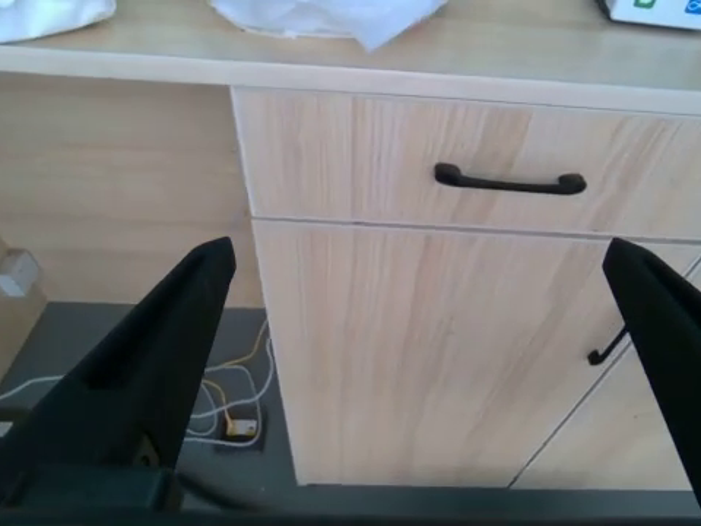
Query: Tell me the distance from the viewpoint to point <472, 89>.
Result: 32.8 cm
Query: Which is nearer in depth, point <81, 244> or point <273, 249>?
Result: point <273, 249>
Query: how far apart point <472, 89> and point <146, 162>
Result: 86.7 cm
